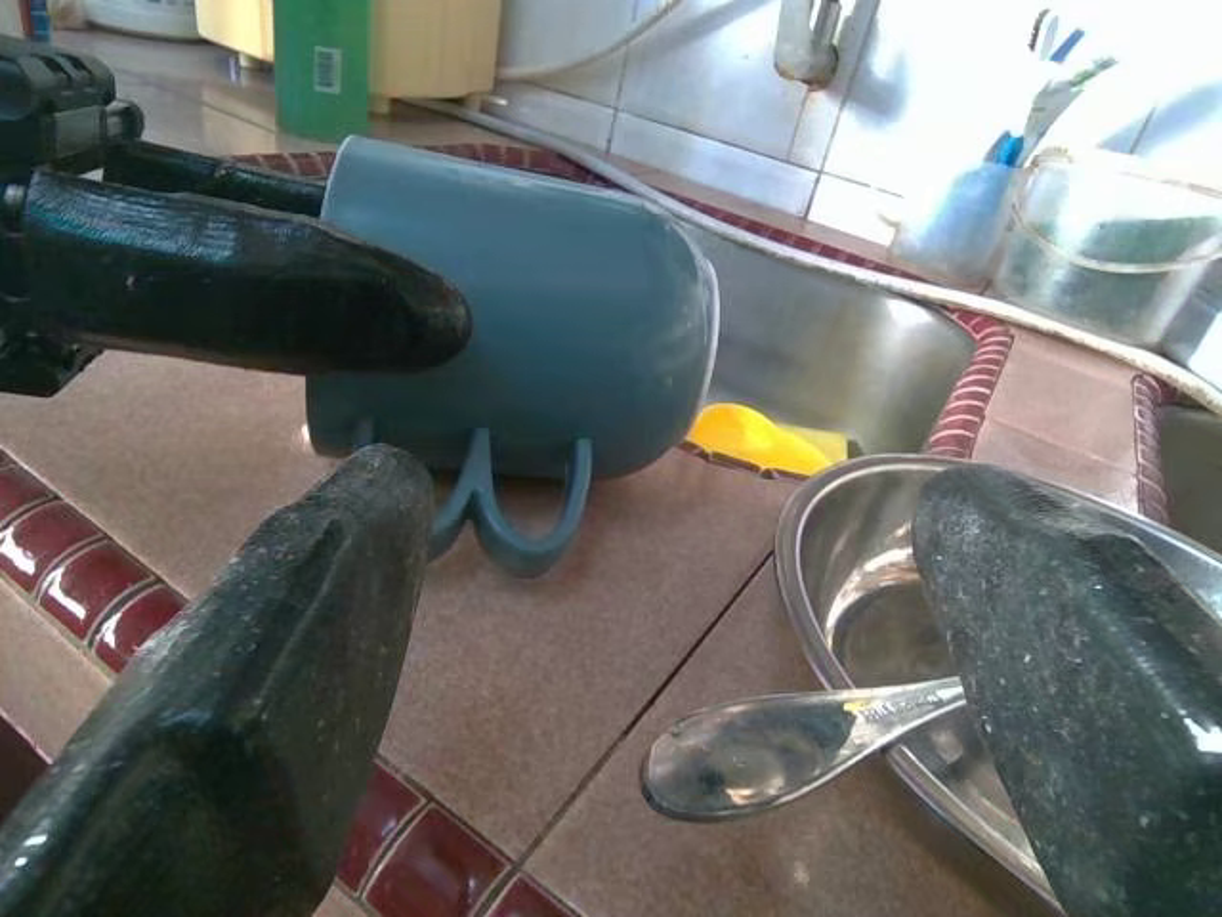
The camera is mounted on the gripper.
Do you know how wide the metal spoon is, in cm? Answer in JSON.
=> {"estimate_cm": 1.3}
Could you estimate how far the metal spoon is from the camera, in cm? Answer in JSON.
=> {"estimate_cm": 10.8}
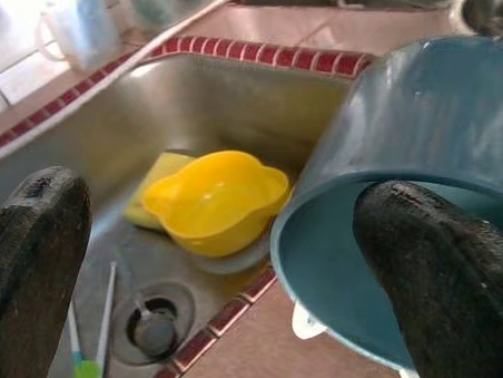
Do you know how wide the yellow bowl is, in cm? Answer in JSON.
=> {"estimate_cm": 10.6}
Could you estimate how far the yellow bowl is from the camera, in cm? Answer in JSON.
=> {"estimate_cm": 44.5}
